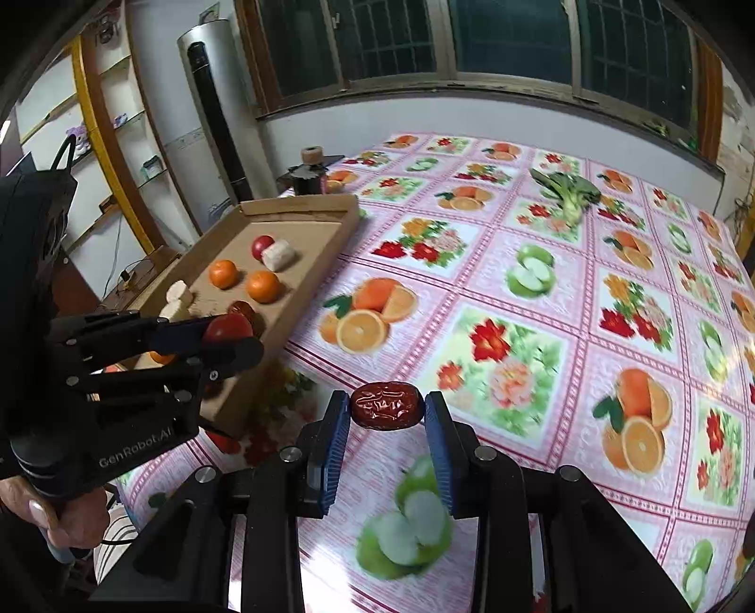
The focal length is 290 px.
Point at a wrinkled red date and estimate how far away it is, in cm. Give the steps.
Position in the image: (389, 405)
Endpoints: (385, 381), (388, 430)
Size in the image = sqrt((388 - 385)^2 + (430 - 381)^2) = 49 px
Real size: about 2.1 cm
Depth = focal length * real size / size in the image = 290 * 2.1 / 49 = 12.4 cm
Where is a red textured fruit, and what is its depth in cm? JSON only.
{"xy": [231, 326], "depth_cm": 15.0}
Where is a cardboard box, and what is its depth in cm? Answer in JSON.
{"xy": [318, 224], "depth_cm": 36.7}
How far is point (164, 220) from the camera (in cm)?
154.6
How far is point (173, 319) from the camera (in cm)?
24.1
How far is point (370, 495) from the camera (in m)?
0.156
